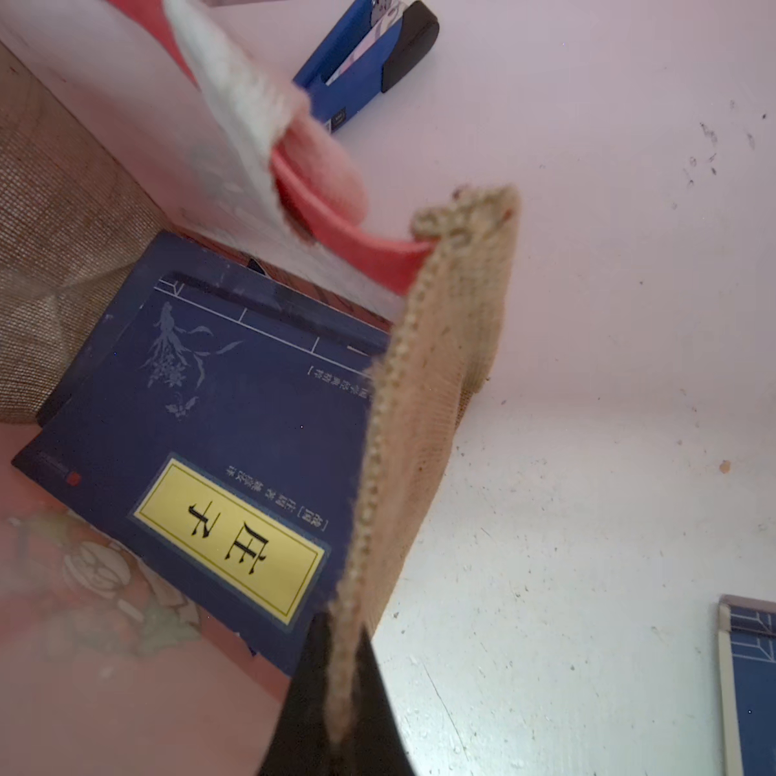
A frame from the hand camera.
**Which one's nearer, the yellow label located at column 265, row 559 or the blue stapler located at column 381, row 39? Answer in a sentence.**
Of the blue stapler located at column 381, row 39 and the yellow label located at column 265, row 559, the one nearer the lens is the yellow label.

